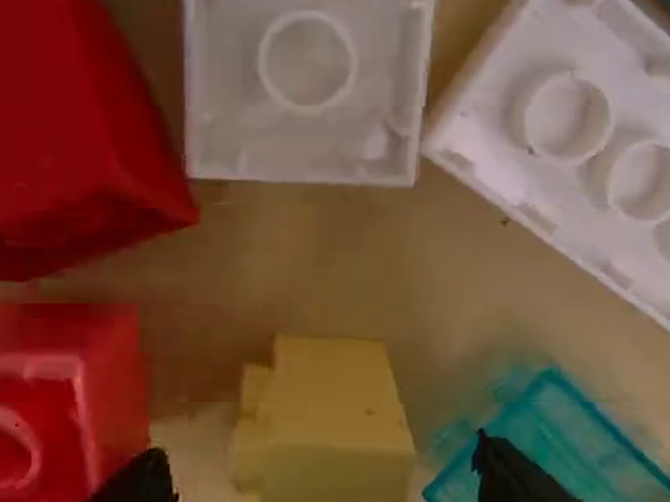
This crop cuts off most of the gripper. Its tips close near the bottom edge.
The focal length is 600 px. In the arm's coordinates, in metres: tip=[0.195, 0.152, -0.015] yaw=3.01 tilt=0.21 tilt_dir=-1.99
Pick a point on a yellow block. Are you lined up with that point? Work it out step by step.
Yellow block: at (330, 501)
Going straight down, the gripper lands at: (327, 478)
Offset right in the picture ~ 0.000 m
Offset up in the picture ~ 0.009 m, ignoring height (the point only appears below the landing spot because of the viewpoint)
Picture right, in the arm's axes = (cos(yaw), sin(yaw)) = (cos(3.01), sin(3.01)) = (-0.991, 0.131)
Picture up, in the arm's axes = (-sin(yaw), cos(yaw)) = (-0.131, -0.991)
Move = offset right * picture right + offset up * picture up = 0.000 * (-0.991, 0.131) + 0.009 * (-0.131, -0.991) = (-0.001, -0.009) m
Target = tip + move = (0.195, 0.152) + (-0.001, -0.009) = (0.194, 0.143) m
Distance to move = sqrt((-0.001)**2 + (-0.009)**2) = 0.009 m
Lined up (within 0.02 m)? 0.009 < 0.02, so yes
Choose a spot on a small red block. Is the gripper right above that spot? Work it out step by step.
Small red block: at (3, 416)
Going straight down, the gripper lands at: (327, 478)
Offset right in the picture ~ -0.043 m
Offset up in the picture ~ 0.018 m
Picture right, in the arm's axes = (cos(yaw), sin(yaw)) = (cos(3.01), sin(3.01)) = (-0.991, 0.131)
Picture up, in the arm's axes = (-sin(yaw), cos(yaw)) = (-0.131, -0.991)
Move = offset right * picture right + offset up * picture up = -0.043 * (-0.991, 0.131) + 0.018 * (-0.131, -0.991) = (0.040, -0.023) m
Target = tip + move = (0.195, 0.152) + (0.040, -0.023) = (0.235, 0.129) m
Distance to move = sqrt(0.040**2 + (-0.023)**2) = 0.046 m
Lined up (within 0.02 m)? 0.046 >= 0.02, so no
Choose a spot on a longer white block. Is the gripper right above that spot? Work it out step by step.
Longer white block: at (666, 177)
Going straight down, the gripper lands at: (327, 478)
Offset right in the picture ~ 0.049 m
Offset up in the picture ~ 0.046 m
Picture right, in the arm's axes = (cos(yaw), sin(yaw)) = (cos(3.01), sin(3.01)) = (-0.991, 0.131)
Picture up, in the arm's axes = (-sin(yaw), cos(yaw)) = (-0.131, -0.991)
Move = offset right * picture right + offset up * picture up = 0.049 * (-0.991, 0.131) + 0.046 * (-0.131, -0.991) = (-0.055, -0.039) m
Target = tip + move = (0.195, 0.152) + (-0.055, -0.039) = (0.140, 0.113) m
Distance to move = sqrt((-0.055)**2 + (-0.039)**2) = 0.067 m
Lined up (within 0.02 m)? 0.067 >= 0.02, so no
